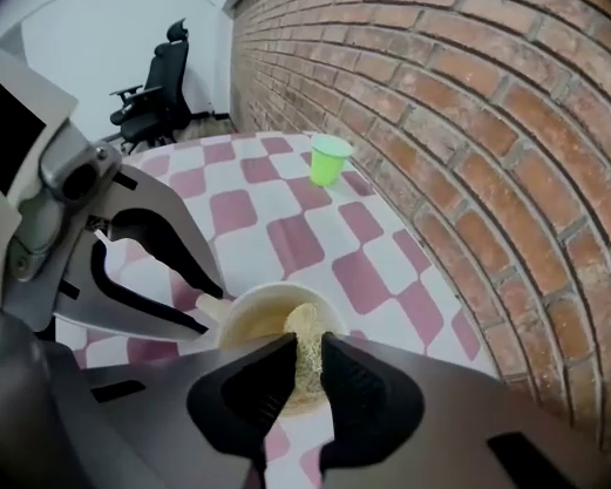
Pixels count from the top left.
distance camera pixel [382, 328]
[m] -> 0.211
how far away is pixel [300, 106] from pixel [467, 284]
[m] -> 0.715
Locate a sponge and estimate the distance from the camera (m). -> [305, 325], 0.114 m
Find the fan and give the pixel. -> No fan visible.
